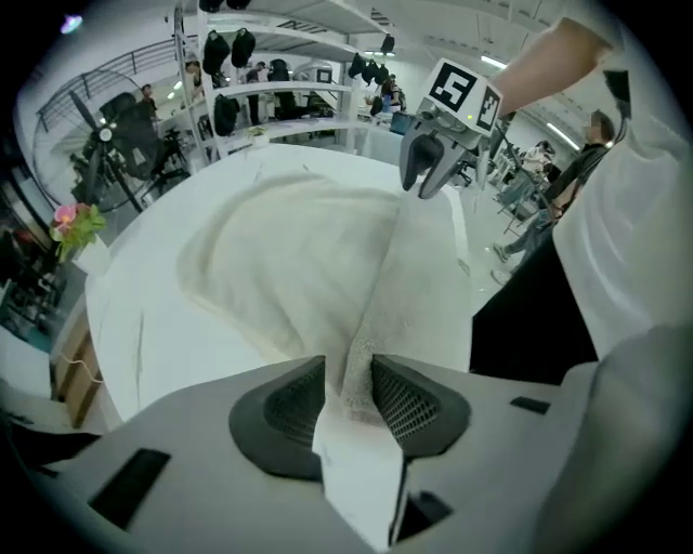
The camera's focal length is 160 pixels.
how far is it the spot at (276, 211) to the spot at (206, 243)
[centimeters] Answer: roughly 11.7 cm
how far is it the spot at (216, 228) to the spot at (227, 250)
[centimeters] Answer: roughly 6.3 cm
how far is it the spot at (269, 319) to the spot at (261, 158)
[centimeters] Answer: roughly 47.4 cm
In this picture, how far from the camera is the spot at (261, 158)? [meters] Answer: Approximately 0.374 m.
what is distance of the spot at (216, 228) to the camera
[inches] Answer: 8.1 in.
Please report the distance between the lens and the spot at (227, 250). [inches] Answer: 7.3 in from the camera.
